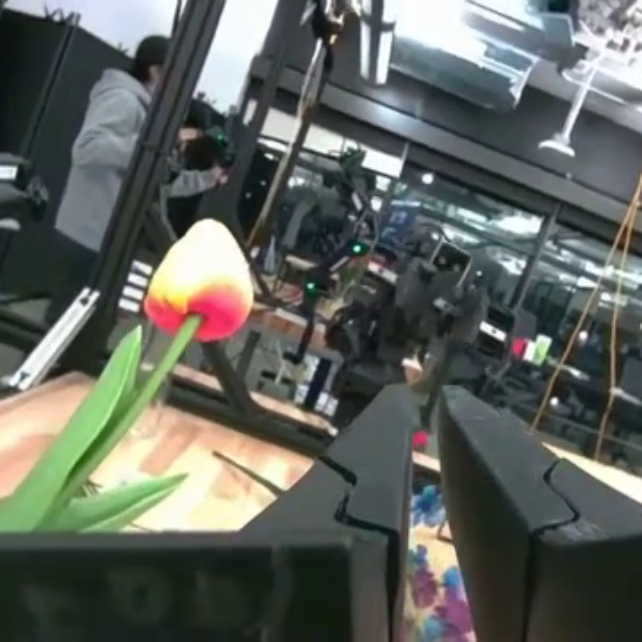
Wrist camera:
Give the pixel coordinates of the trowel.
Not in the image.

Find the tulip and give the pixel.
(x=198, y=280)

